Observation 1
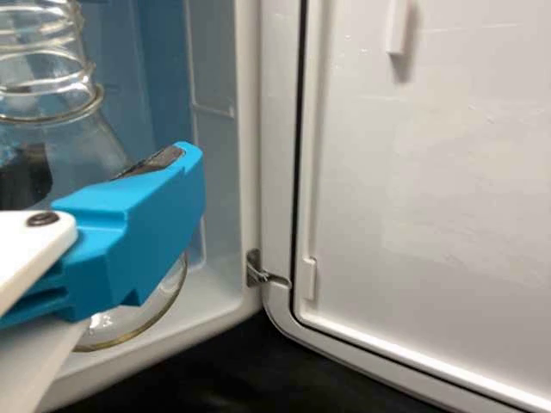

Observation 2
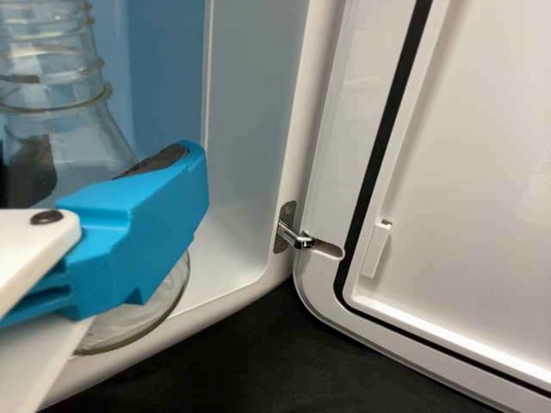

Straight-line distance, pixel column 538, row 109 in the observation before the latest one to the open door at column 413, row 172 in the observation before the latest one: 6.6 cm.
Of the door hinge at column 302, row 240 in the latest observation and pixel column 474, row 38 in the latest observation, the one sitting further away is the door hinge at column 302, row 240 in the latest observation.
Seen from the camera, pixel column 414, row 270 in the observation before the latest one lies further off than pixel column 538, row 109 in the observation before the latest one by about 5.9 cm.
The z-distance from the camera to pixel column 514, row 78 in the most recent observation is 14.8 cm.
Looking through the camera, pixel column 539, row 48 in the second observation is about 14.1 cm away.
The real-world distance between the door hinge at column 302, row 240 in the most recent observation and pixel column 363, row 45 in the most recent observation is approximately 10.4 cm.
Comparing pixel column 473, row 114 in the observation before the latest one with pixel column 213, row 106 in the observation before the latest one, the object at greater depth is pixel column 213, row 106 in the observation before the latest one.
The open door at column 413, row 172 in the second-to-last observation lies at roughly 22.2 cm from the camera.
